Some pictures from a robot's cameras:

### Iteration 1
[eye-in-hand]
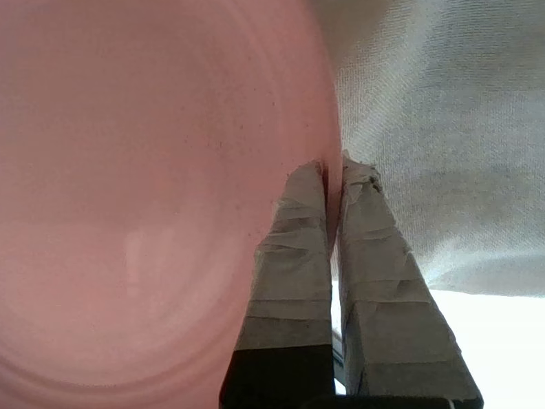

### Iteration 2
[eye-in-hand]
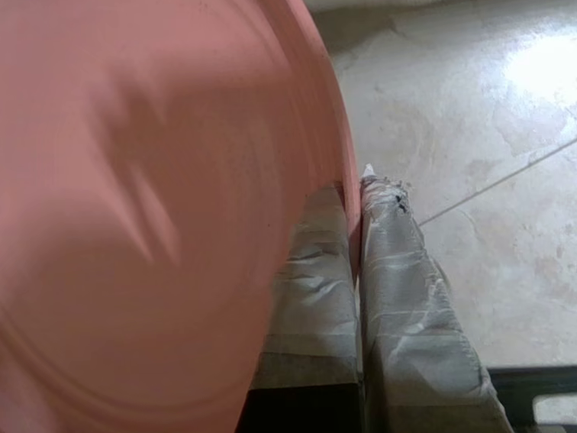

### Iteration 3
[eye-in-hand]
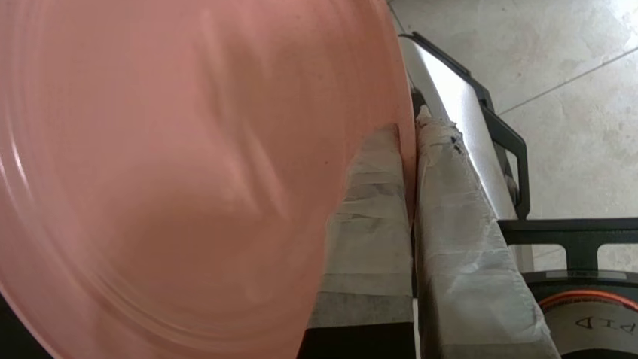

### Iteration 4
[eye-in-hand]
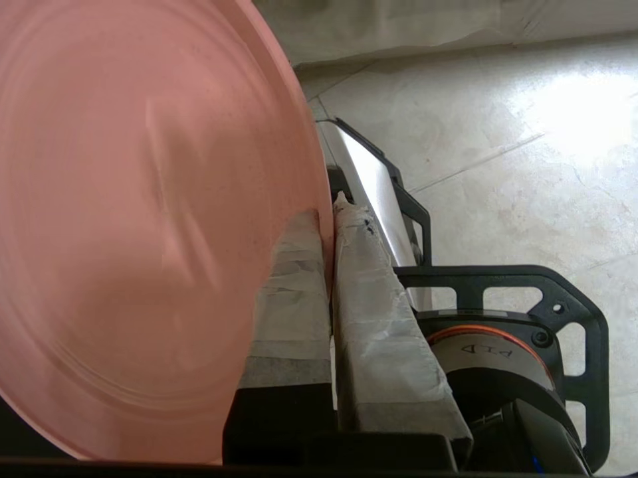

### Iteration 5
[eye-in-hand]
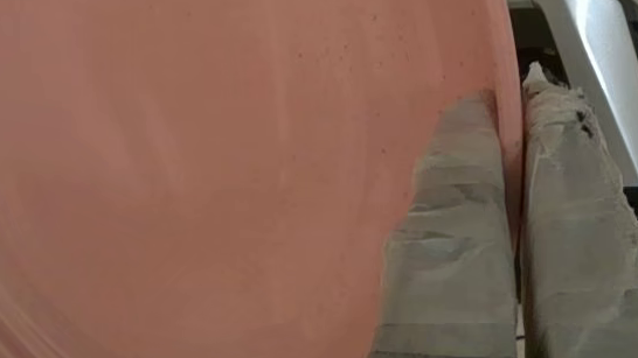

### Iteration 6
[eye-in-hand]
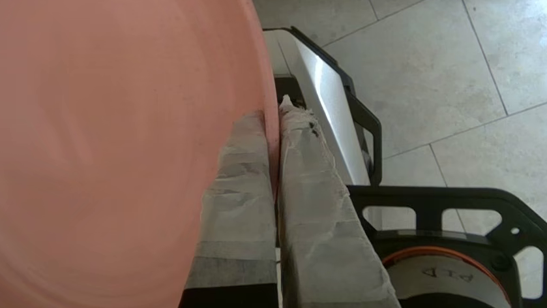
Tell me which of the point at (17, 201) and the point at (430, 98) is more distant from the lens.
The point at (430, 98)
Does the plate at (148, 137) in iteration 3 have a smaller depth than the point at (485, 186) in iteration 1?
No
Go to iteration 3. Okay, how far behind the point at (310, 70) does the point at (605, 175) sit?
78cm
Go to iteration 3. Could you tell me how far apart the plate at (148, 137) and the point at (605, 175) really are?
99cm
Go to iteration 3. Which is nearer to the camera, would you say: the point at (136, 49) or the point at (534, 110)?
The point at (136, 49)
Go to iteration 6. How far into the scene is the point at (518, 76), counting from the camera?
99cm
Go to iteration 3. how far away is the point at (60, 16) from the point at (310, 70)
10cm
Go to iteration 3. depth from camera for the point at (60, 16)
19cm
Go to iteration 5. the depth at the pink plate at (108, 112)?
20cm
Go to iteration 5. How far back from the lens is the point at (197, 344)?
20cm
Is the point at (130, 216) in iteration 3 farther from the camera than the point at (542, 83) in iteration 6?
No
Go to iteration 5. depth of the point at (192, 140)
19cm
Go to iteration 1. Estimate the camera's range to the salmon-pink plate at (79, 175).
18cm
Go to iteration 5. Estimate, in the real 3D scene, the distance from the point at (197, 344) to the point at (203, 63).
7cm
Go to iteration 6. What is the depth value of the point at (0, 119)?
18cm
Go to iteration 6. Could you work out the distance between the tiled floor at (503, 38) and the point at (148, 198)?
102cm
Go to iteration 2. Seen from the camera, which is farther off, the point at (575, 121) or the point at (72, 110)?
The point at (575, 121)
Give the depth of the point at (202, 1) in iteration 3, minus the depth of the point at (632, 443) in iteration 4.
-91cm
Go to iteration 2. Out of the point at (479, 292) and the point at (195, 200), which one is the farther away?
The point at (479, 292)
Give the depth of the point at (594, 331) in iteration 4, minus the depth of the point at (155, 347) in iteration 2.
10cm
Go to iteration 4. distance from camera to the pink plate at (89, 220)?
19cm
